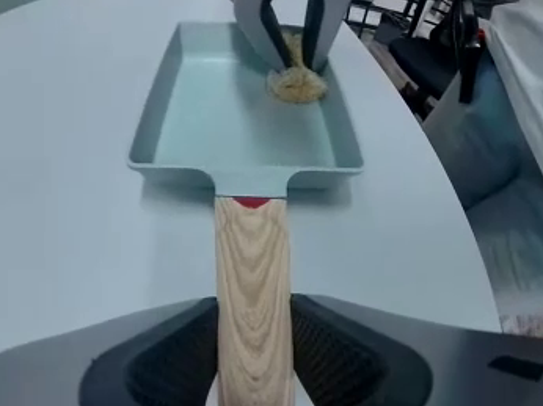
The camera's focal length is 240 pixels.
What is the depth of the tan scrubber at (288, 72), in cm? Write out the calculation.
True size ≈ 3.9 cm
Edge pixels: (266, 84), (303, 65)
Size in pixels = sqrt((303 - 266)^2 + (84 - 65)^2) = 42 px
Depth = focal length * true size / size in pixels = 240 * 3.9 / 42 = 22.3 cm
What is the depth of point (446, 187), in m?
0.19
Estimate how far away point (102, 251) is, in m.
0.14
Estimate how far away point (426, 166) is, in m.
0.20
